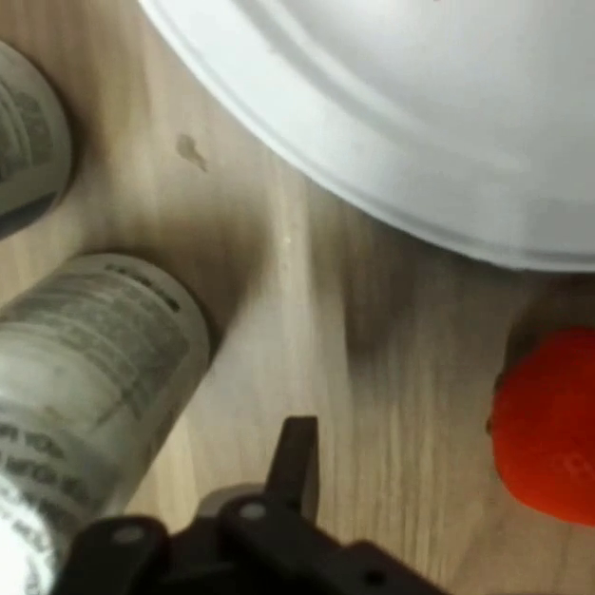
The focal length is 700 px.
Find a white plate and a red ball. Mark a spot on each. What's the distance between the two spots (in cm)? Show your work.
White plate: at (568, 141), depth ≈ 15.2 cm
Red ball: at (589, 424), depth ≈ 14.6 cm
Difference in the image plane ≈ 6.1 cm
Depth difference = 15.2 − 14.6 = 0.6 cm
Total distance = √(difference in the image plane² + depth difference²) = √(6.1² + 0.6²) = 6.1 cm
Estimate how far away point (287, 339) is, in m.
0.185
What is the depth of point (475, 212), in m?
0.148
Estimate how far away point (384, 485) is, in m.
0.202
